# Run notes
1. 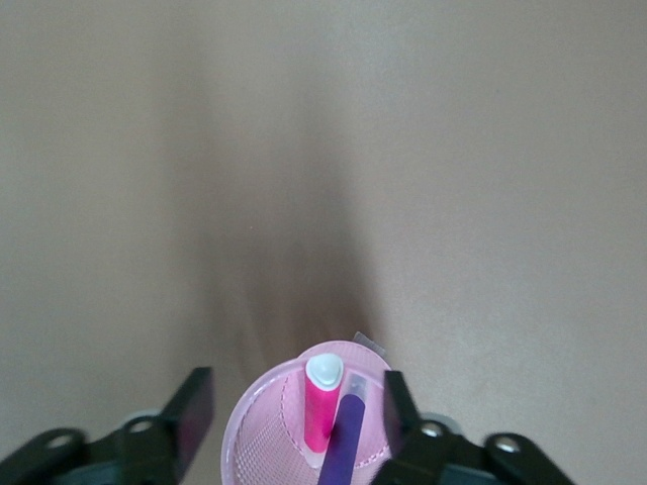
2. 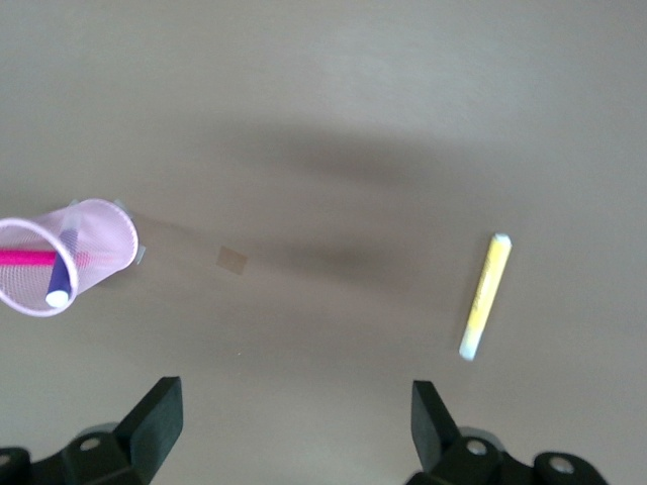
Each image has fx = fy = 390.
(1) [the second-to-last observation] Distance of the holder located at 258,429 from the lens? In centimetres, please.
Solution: 18.3cm
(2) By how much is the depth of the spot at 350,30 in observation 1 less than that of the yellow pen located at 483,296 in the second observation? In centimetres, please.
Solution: 9.1cm
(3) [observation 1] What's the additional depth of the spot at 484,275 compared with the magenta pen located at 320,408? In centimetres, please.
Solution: 8.9cm
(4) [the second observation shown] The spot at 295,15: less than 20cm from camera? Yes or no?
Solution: no
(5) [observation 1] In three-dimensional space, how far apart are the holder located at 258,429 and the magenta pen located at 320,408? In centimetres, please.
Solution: 3.5cm
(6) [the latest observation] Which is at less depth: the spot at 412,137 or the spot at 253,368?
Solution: the spot at 412,137
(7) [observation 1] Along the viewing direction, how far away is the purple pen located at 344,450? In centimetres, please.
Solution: 18.5cm
